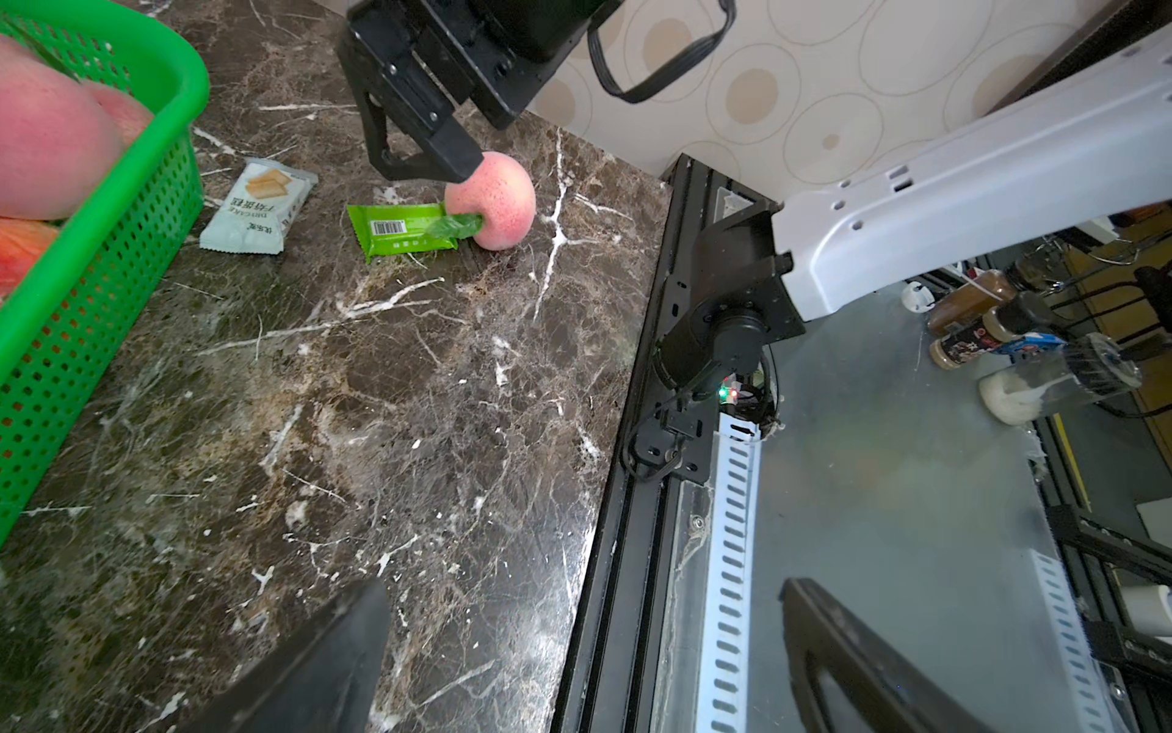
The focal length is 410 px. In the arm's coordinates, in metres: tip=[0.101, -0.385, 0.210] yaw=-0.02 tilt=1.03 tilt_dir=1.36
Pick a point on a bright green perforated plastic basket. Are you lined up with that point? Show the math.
Bright green perforated plastic basket: pixel (119, 255)
Spot straight below the gripper: (487, 611)
Error right in the picture: about -0.229 m
Error up in the picture: about 0.163 m
Picture right, in the arm's axes = (cos(yaw), sin(yaw)) = (cos(-0.02), sin(-0.02)) = (1.000, -0.020)
Picture up, in the arm's axes = (-sin(yaw), cos(yaw)) = (0.020, 1.000)
Move = error right * picture right + error up * picture up = -0.229 * (1.000, -0.020) + 0.163 * (0.020, 1.000) = (-0.226, 0.168) m
New position = tip + move = (0.101, -0.385) + (-0.226, 0.168) = (-0.125, -0.217) m
Distance to move = sqrt((-0.226)^2 + 0.168^2) = 0.282 m
Lined up (within 0.02 m)? 0.282 >= 0.02, so no
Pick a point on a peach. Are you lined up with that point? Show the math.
Peach: pixel (494, 194)
Spot straight below the gripper: (487, 611)
Error right in the picture: about -0.031 m
Error up in the picture: about 0.274 m
Picture right, in the arm's axes = (cos(yaw), sin(yaw)) = (cos(-0.02), sin(-0.02)) = (1.000, -0.020)
Picture up, in the arm's axes = (-sin(yaw), cos(yaw)) = (0.020, 1.000)
Move = error right * picture right + error up * picture up = -0.031 * (1.000, -0.020) + 0.274 * (0.020, 1.000) = (-0.026, 0.275) m
New position = tip + move = (0.101, -0.385) + (-0.026, 0.275) = (0.075, -0.110) m
Distance to move = sqrt((-0.026)^2 + 0.275^2) = 0.276 m
Lined up (within 0.02 m)? 0.276 >= 0.02, so no
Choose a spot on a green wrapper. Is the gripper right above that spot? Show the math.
Green wrapper: pixel (388, 227)
Spot straight below the gripper: (487, 611)
Error right in the picture: about -0.113 m
Error up in the picture: about 0.264 m
Picture right, in the arm's axes = (cos(yaw), sin(yaw)) = (cos(-0.02), sin(-0.02)) = (1.000, -0.020)
Picture up, in the arm's axes = (-sin(yaw), cos(yaw)) = (0.020, 1.000)
Move = error right * picture right + error up * picture up = -0.113 * (1.000, -0.020) + 0.264 * (0.020, 1.000) = (-0.108, 0.266) m
New position = tip + move = (0.101, -0.385) + (-0.108, 0.266) = (-0.007, -0.119) m
Distance to move = sqrt((-0.108)^2 + 0.266^2) = 0.287 m
Lined up (within 0.02 m)? 0.287 >= 0.02, so no
